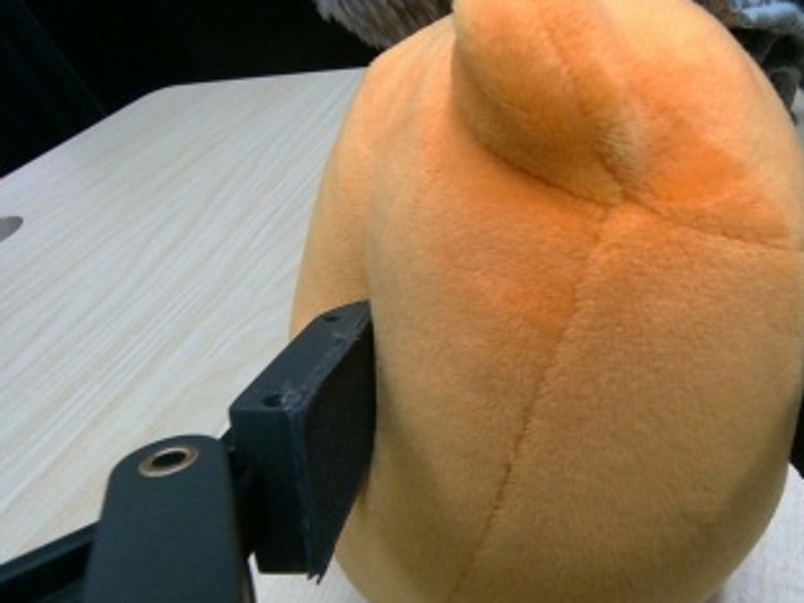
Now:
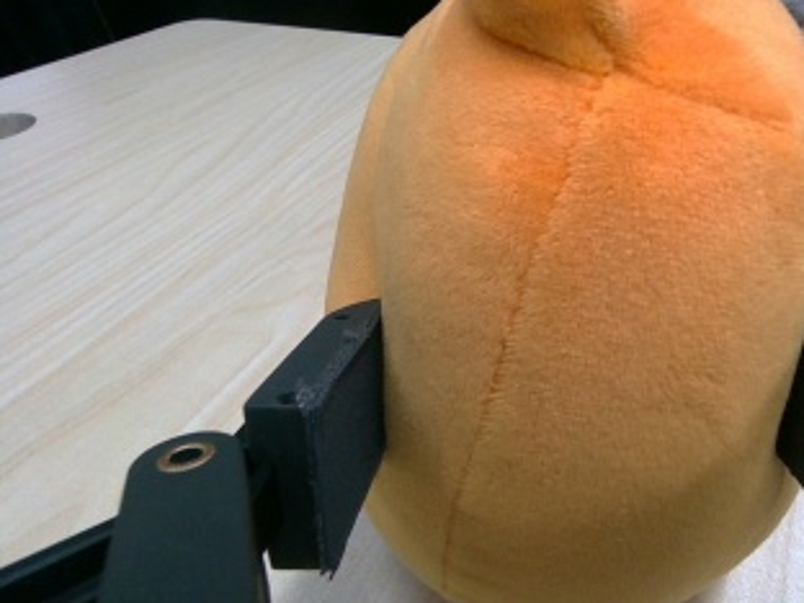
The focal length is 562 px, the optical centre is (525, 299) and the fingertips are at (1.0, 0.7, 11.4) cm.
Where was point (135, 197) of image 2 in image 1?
[114, 280]
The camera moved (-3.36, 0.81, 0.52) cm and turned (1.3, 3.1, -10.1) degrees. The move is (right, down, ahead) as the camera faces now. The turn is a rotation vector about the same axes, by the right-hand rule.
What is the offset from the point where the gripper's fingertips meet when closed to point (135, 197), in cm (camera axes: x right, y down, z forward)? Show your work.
Match in image 1: (114, 280)
Lens distortion: small
Corrected for the turn = (114, 280) rotated by (-1.3, -3.1, 10.1) degrees = (76, 215)
Disparity in x = 76 − 135 = -59 px
Pixels from centre = 76 − 525 = -449 px
Depth = (focal length × move right − pixels from centre × move ahead) / disparity = (562 × (-3.36) − (-449) × 0.52) / (-59) = (-1888.32 − (-233.48)) / (-59) = -1654.84 / (-59) = 28.0 cm
Right of the camera ≈ -19.7 cm
Down from the camera ≈ -5.2 cm
From the fingertips = (right, down, depth) − fingertips = (-19.7, -5.2, 28.0) − (1.0, 0.7, 11.4) = (-20.7, -5.9, 16.6) cm
If I closed now, would that point be between the fingertips? no
